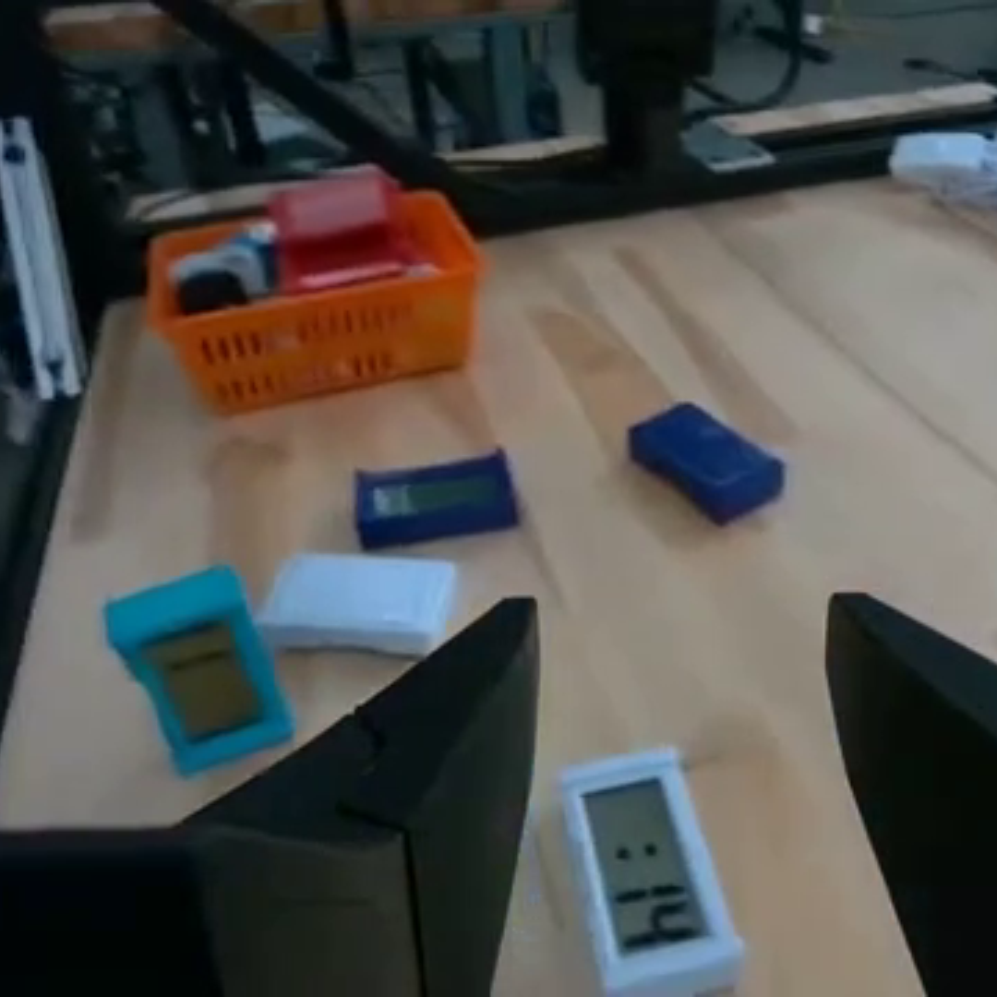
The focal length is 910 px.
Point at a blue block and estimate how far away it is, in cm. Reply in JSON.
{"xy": [688, 447], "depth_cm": 37.3}
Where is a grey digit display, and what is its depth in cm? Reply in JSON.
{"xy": [643, 870], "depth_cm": 24.6}
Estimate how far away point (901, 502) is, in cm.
36.7
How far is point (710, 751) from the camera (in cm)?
27.6
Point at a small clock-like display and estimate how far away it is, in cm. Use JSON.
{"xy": [195, 660], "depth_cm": 25.1}
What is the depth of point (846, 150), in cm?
65.0
